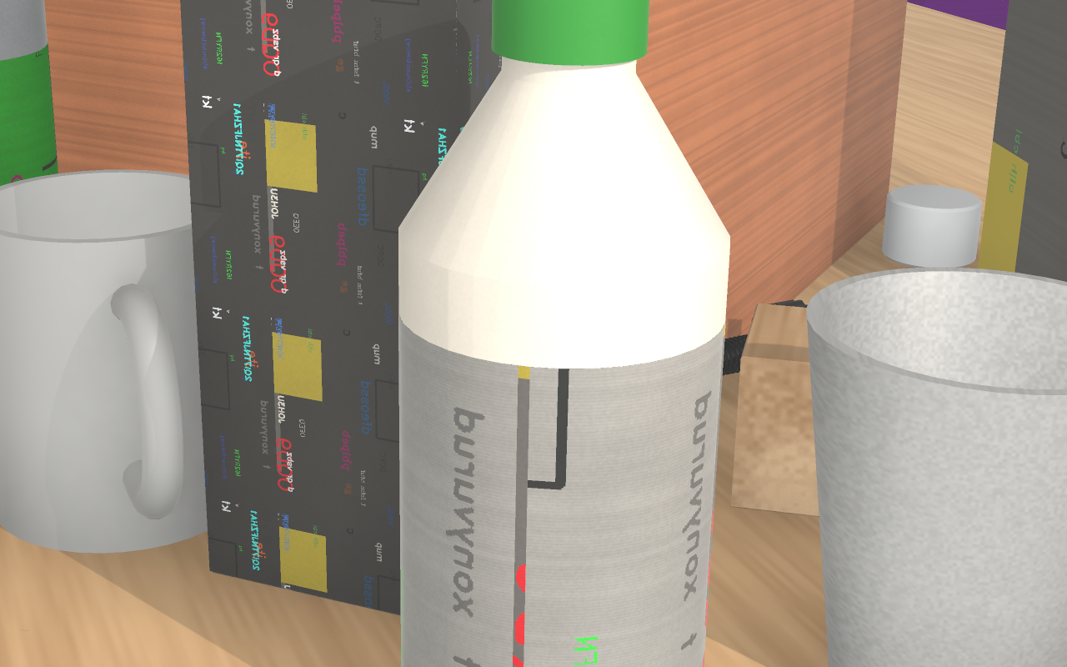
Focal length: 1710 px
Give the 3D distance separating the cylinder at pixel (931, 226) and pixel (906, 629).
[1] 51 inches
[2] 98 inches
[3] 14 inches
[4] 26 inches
3
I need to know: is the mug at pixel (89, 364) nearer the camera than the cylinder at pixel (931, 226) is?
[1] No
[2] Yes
2
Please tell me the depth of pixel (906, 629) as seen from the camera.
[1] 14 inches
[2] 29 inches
1
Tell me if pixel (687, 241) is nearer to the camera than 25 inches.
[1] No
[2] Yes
2
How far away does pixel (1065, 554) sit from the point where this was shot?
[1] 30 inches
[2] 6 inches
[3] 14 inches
3
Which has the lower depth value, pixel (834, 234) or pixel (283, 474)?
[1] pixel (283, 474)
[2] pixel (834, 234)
1
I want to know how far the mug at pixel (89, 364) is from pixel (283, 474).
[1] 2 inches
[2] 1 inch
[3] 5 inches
1
